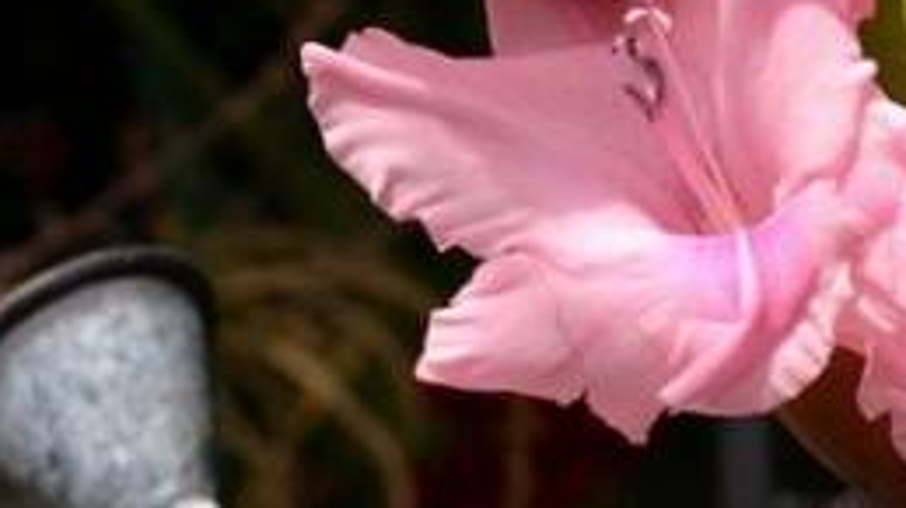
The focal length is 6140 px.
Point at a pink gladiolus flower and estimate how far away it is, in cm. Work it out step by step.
Pixel: (641, 173)
Endpoints: (425, 348), (851, 33)
Size in the image = √((851 - 425)² + (348 - 33)²) = 530 px
Physical size ≈ 8.4 cm
Depth = focal length × physical size / size in the image = 6140 × 8.4 / 530 = 97.3 cm
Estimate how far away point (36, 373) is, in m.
1.169
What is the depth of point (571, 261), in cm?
96.6
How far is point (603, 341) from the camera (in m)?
0.958
